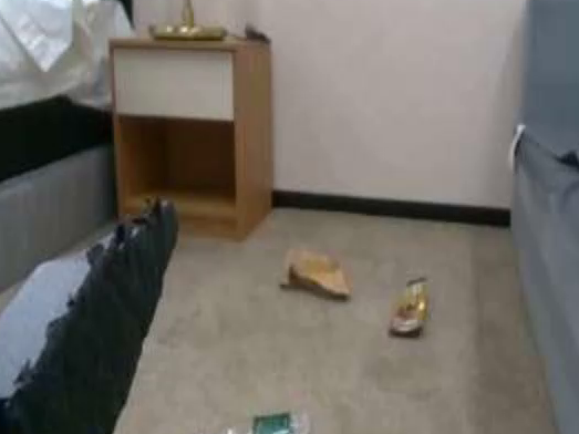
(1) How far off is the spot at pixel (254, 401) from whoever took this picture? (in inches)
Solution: 38.4in
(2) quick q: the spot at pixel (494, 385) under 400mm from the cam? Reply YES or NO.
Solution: NO
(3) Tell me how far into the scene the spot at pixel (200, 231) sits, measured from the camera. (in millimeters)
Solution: 1700mm
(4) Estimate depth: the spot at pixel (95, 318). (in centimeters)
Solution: 8.9cm
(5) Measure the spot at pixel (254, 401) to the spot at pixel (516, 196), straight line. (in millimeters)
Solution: 902mm
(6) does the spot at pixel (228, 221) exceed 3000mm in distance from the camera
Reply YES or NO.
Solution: NO
